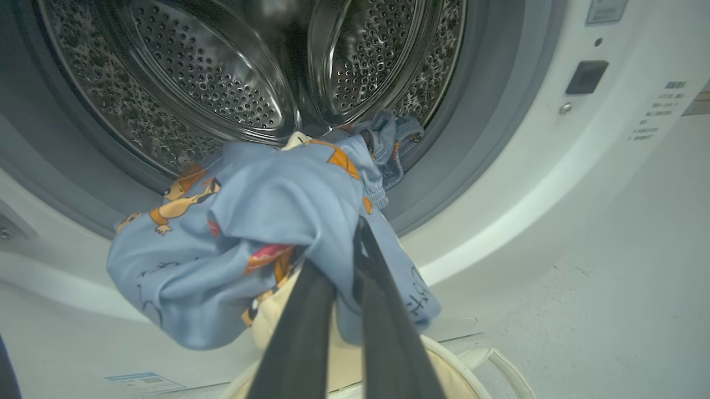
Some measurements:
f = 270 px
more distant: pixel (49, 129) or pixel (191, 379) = Pixel (191, 379)
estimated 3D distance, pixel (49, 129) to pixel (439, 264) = 33.9 cm
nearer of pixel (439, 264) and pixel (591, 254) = Pixel (439, 264)
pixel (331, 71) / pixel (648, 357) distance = 78.8 cm
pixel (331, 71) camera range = 49.6 cm
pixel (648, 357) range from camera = 46.7 cm
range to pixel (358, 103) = 54.8 cm
